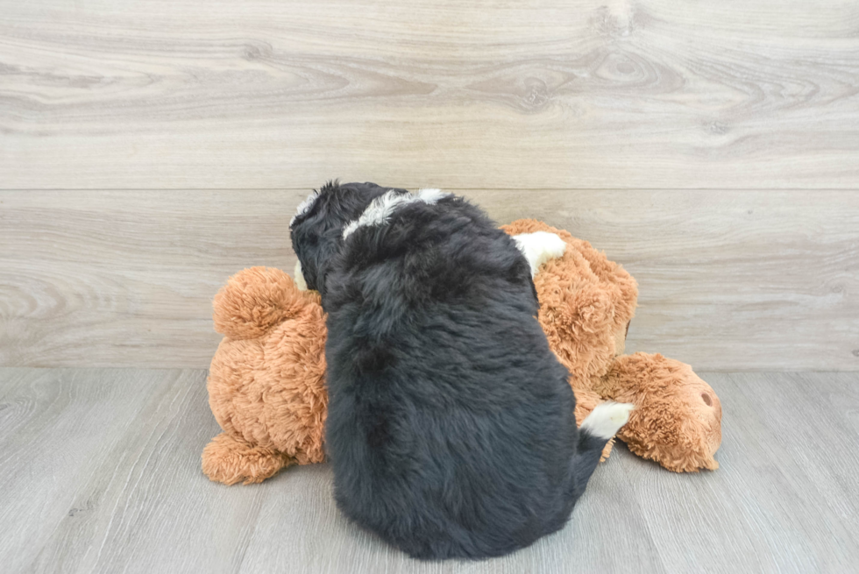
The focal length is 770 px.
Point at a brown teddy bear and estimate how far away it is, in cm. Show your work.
Position in the image: (571, 321)
Endpoints: (209, 373), (686, 366)
Apparent span = sqrt((686 - 209)^2 + (373 - 366)^2) = 477 px
Actual span ≈ 44.0 cm
Depth = focal length * actual span / apparent span = 770 * 44.0 / 477 = 71.0 cm
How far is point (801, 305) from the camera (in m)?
0.864
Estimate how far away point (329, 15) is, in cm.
76.0
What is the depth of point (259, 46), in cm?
77.1
